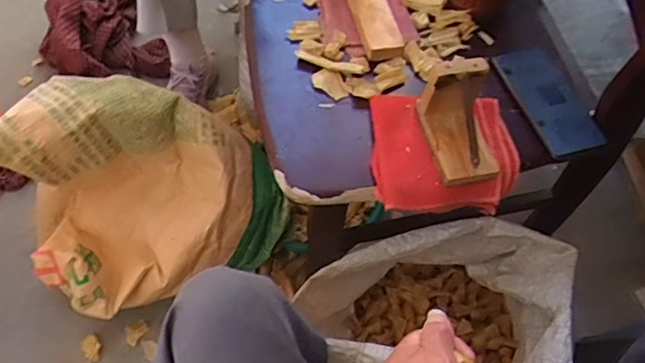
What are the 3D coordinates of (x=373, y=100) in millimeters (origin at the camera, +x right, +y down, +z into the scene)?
(60, -96, 635)

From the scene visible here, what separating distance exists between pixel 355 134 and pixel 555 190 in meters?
0.366

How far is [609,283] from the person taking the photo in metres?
1.044

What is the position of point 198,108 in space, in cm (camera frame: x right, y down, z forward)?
(-18.0, -10.6, 78.1)

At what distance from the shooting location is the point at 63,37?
1154mm

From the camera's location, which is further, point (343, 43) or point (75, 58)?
point (75, 58)

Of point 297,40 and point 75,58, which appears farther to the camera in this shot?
point 75,58

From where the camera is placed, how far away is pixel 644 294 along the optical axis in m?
1.031

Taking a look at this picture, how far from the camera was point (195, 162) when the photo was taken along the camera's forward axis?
0.803 m

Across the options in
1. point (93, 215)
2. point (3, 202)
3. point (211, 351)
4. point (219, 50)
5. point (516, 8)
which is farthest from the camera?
point (219, 50)

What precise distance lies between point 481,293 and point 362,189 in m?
0.402

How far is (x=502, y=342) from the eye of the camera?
2.730 ft

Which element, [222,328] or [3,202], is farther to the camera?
[3,202]

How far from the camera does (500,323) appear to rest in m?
0.842

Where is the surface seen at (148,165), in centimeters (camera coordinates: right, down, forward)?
(-26.8, -2.5, 83.0)

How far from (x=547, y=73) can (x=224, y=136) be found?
0.460 m

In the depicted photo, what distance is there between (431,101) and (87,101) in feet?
1.434

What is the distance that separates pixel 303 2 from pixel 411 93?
20.1 cm

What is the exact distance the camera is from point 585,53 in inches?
34.07

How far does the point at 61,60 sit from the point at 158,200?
1.705 feet

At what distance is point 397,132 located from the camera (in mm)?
611

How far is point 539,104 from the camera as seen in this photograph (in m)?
0.658

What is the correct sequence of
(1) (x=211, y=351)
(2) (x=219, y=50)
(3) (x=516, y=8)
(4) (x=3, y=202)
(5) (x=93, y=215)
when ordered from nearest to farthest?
1. (1) (x=211, y=351)
2. (3) (x=516, y=8)
3. (5) (x=93, y=215)
4. (4) (x=3, y=202)
5. (2) (x=219, y=50)
